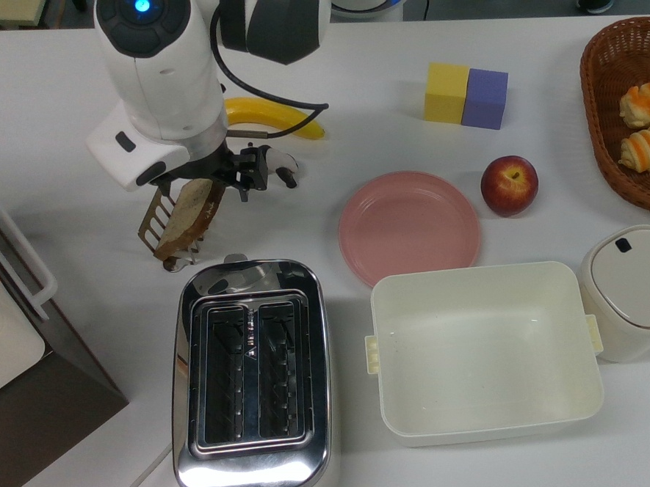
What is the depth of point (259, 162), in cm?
74.0
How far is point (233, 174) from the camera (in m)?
0.755
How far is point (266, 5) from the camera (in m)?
0.551
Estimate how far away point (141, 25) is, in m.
0.484
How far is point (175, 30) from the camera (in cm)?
48.9
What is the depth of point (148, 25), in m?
0.484
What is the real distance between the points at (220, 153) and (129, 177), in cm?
10.7
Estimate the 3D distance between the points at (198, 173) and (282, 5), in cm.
21.2
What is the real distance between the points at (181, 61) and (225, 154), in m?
0.204
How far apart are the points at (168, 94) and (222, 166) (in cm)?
19.6
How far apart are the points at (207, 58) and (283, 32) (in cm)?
7.0
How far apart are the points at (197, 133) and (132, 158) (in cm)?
6.5
